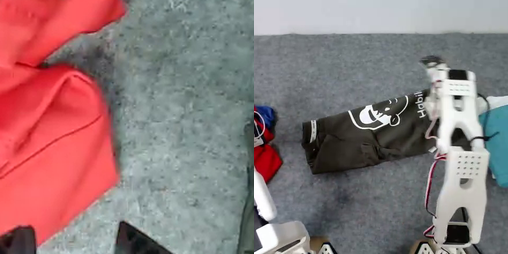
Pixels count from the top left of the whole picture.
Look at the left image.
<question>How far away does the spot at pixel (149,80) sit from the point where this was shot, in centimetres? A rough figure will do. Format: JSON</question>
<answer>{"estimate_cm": 18}</answer>
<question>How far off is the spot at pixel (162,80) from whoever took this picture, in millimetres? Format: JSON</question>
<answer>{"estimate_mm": 182}</answer>
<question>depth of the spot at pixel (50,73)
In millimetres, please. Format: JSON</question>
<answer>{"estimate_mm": 156}</answer>
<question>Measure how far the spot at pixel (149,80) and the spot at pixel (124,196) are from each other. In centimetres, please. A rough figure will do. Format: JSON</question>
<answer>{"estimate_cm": 4}</answer>
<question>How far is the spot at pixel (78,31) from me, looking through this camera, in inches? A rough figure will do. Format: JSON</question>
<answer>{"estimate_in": 6}</answer>
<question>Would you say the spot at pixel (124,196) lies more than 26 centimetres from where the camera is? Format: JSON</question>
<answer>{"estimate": false}</answer>
